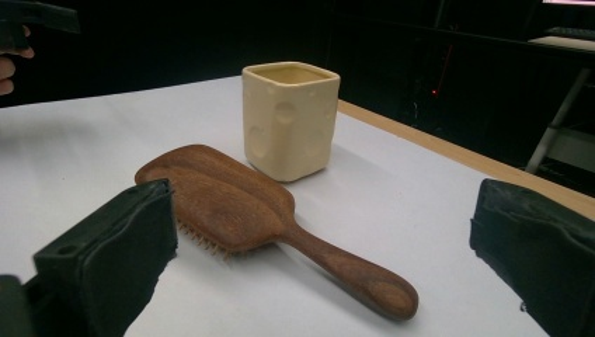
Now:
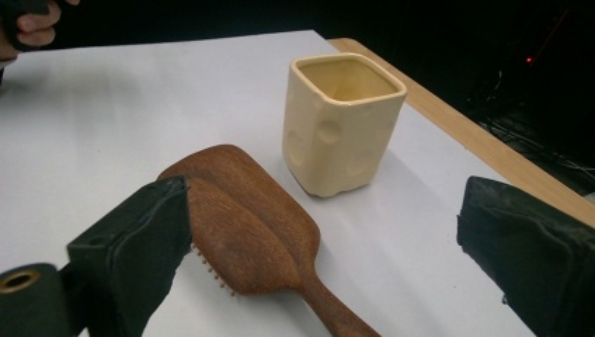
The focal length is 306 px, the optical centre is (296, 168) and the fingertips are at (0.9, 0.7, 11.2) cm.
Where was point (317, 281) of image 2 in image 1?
[300, 227]
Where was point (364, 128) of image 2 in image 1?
[312, 108]
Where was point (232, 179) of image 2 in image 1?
[207, 164]
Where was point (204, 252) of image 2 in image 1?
[192, 221]
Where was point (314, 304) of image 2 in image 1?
[300, 245]
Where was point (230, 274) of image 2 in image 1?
[221, 233]
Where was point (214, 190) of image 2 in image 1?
[192, 173]
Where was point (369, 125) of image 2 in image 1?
[316, 105]
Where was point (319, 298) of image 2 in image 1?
[304, 239]
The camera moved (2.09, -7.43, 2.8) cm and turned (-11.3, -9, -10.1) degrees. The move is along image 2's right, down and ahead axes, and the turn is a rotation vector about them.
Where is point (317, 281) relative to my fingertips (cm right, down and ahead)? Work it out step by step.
In image 1: (300, 227)
Lens distortion: small
With the camera's turn undone = (300, 227) rotated by (11.3, 9, 10.1) degrees = (343, 170)
Disparity in y = 170 − 281 = -111 px
Pixels from centre = 170 − 168 = 2 px
Depth = (focal length × move down − pixels from centre × move ahead) ÷ disparity = (306 × (-7.43) − 2 × 2.8) ÷ (-111) = (-2273.58 − 5.6) ÷ (-111) = -2279.18 ÷ (-111) = 20.5 cm
Right of the camera = (x − centre x) × depth ÷ focal length = (317 − 296) × 20.5 ÷ 306 = 1.4 cm
Down from the camera = (y − centre y) × depth ÷ focal length = (281 − 168) × 20.5 ÷ 306 = 7.6 cm
Offset = (right, down, depth) − fingertips = (1.4, 7.6, 20.5) − (0.9, 0.7, 11.2) = (0.5, 6.9, 9.3) cm
Between the fingers? no
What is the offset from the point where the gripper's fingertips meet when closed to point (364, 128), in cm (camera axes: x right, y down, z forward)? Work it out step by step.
In image 1: (312, 108)
Lens distortion: small
With the camera's turn undone = (312, 108) rotated by (11.3, 9, 10.1) degrees = (380, 48)
Disparity in y = 48 − 128 = -80 px
Pixels from centre = 48 − 168 = -120 px
Depth = (focal length × move down − pixels from centre × move ahead) ÷ disparity = (306 × (-7.43) − (-120) × 2.8) ÷ (-80) = (-2273.58 − (-336)) ÷ (-80) = -1937.58 ÷ (-80) = 24.2 cm
Right of the camera = (x − centre x) × depth ÷ focal length = (364 − 296) × 24.2 ÷ 306 = 5.4 cm
Down from the camera = (y − centre y) × depth ÷ focal length = (128 − 168) × 24.2 ÷ 306 = -3.2 cm
Offset = (right, down, depth) − fingertips = (5.4, -3.2, 24.2) − (0.9, 0.7, 11.2) = (4.5, -3.9, 13.0) cm
Between the fingers? no
